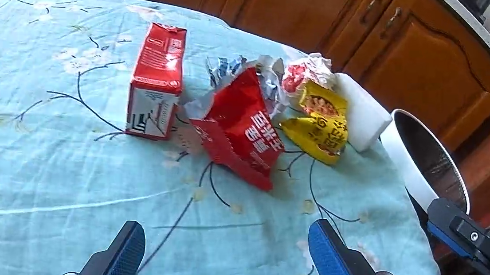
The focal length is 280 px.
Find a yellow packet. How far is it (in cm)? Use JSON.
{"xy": [319, 134], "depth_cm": 25.6}
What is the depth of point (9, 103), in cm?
17.8
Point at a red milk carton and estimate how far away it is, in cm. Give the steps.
Position in the image: (157, 80)
Edge pixels: (132, 75), (182, 86)
Apparent size = sqrt((182 - 132)^2 + (86 - 75)^2) = 51 px
True size: about 3.5 cm
Distance = focal length * true size / apparent size = 280 * 3.5 / 51 = 19.2 cm
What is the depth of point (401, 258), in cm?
23.6
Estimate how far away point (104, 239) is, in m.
0.153
